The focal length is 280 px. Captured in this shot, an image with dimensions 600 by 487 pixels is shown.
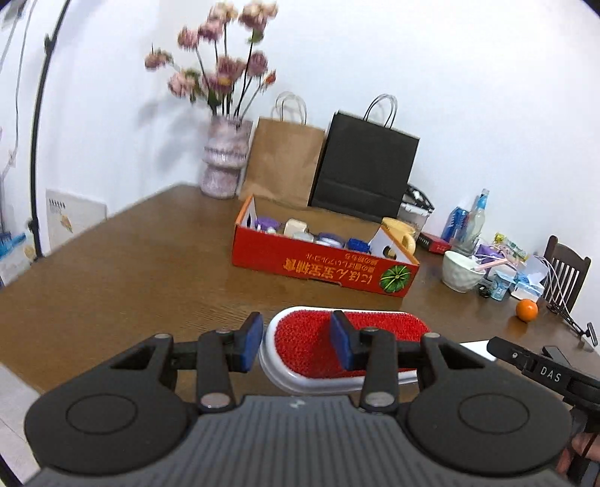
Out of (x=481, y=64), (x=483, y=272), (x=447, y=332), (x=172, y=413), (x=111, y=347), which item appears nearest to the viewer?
(x=172, y=413)

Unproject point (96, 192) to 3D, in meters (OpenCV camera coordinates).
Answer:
(-0.812, -0.232, 0.893)

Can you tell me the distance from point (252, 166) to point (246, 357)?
0.775m

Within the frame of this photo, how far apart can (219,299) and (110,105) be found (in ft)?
3.081

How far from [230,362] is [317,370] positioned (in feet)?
0.183

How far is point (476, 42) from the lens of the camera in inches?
24.88

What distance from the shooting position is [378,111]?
0.772 m

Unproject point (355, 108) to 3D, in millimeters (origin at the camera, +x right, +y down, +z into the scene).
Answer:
(175, -436, 773)

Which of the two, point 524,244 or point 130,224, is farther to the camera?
point 524,244

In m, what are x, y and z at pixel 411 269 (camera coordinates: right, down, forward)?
(0.200, 0.035, 0.468)

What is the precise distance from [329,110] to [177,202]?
1.699ft

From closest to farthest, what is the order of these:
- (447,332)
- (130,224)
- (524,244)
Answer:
(447,332), (130,224), (524,244)

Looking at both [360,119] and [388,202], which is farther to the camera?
[388,202]

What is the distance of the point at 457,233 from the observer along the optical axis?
2.781ft

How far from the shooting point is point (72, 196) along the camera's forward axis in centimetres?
88.9

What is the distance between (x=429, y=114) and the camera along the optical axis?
0.762 metres

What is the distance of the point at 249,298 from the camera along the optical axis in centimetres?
38.0

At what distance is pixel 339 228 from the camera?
66.6 centimetres

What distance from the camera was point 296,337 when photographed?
5.60 inches

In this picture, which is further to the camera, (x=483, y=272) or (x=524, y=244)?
(x=524, y=244)

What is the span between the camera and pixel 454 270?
57.6 centimetres

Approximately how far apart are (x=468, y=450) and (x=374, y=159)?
77.2cm

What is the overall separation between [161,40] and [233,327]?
3.201ft
